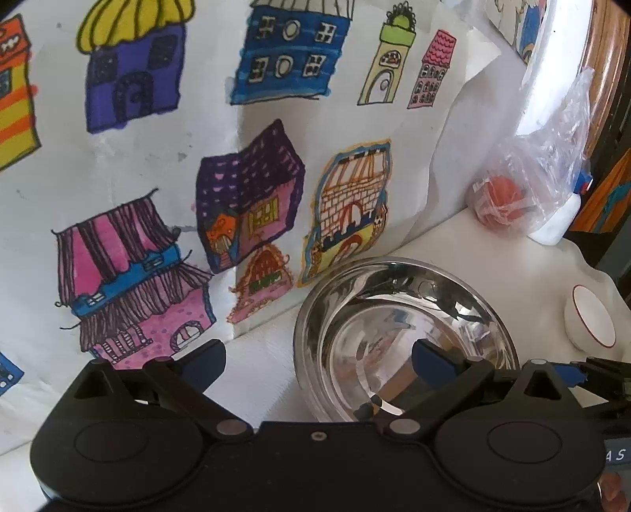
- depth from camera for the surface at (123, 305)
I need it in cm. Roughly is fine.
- Approximately 11 cm
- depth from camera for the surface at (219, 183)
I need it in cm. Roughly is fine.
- Approximately 11 cm
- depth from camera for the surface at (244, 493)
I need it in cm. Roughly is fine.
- Approximately 4 cm
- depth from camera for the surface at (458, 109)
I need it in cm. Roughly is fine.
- Approximately 21 cm
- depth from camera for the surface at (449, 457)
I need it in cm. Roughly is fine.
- Approximately 5 cm
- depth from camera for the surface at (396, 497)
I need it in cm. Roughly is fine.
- Approximately 4 cm
